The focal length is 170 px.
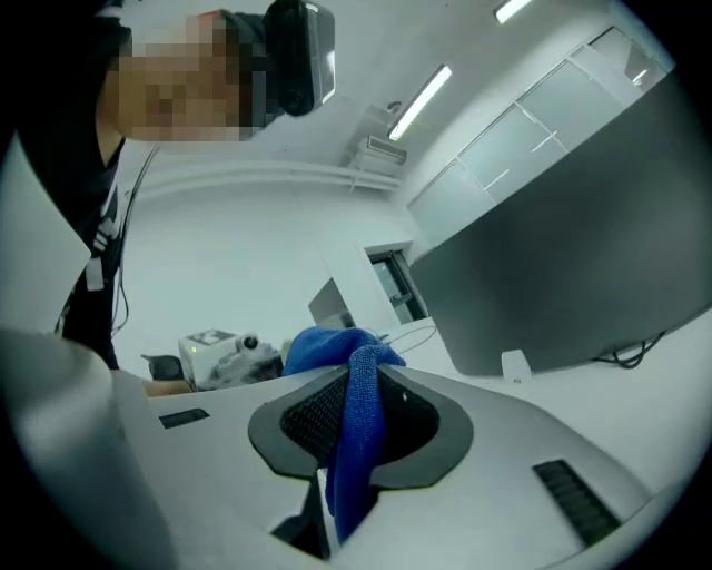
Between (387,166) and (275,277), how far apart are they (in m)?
2.539

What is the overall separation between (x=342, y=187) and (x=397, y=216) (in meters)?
1.126

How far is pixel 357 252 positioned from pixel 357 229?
0.390m

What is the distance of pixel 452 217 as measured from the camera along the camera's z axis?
2241 mm

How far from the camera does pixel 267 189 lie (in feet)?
6.073

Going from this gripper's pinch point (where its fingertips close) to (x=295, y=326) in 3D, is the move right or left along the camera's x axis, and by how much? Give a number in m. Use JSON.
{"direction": "left", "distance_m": 0.609}

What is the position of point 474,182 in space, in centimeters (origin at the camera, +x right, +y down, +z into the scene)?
(151.3, -137.7, 182.2)

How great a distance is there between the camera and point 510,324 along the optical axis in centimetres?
19.3

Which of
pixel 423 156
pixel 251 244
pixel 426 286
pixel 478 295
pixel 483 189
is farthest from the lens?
pixel 423 156

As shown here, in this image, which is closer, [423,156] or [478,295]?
[478,295]

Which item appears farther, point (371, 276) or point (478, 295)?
point (371, 276)

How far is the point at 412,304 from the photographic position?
2.770 m

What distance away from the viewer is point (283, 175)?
1707 mm

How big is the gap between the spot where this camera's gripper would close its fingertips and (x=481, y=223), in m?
0.229

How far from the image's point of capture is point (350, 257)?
2.061 m

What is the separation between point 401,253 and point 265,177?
2.460 meters

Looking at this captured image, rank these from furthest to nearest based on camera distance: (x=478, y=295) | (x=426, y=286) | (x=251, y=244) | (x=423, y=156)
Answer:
(x=423, y=156), (x=251, y=244), (x=426, y=286), (x=478, y=295)

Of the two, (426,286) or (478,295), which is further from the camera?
(426,286)

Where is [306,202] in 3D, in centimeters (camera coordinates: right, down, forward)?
(-75.3, -109.8, 206.8)

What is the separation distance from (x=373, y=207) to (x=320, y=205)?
0.953 metres

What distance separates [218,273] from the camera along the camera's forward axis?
126.8 centimetres

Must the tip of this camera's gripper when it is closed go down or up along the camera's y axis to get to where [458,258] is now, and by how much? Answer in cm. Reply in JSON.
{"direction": "up", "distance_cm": 9.0}

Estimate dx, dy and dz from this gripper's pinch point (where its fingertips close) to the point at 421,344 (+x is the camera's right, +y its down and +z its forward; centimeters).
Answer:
(24.0, 18.9, 52.1)

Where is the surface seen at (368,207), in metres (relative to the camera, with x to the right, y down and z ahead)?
(0.104, -1.266, 2.651)

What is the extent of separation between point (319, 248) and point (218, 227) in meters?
1.141

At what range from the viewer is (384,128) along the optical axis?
2.239 metres

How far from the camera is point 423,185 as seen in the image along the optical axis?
2425 millimetres
